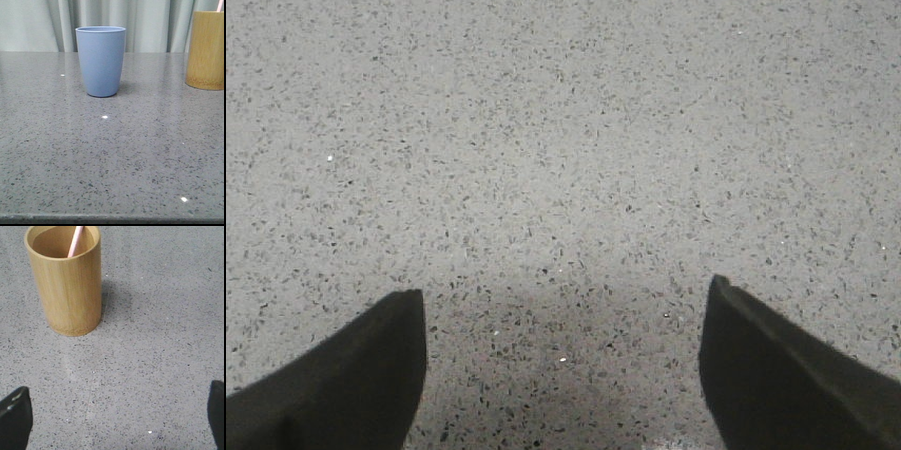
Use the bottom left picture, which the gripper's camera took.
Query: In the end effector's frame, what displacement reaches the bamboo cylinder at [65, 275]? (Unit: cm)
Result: Looks like 5.8cm left, 2.9cm up and 17.6cm forward.
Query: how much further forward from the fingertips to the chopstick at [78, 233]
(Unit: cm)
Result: About 22.3cm, forward only.
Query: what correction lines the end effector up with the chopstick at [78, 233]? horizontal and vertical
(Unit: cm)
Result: Roughly 5.1cm left and 6.9cm up.
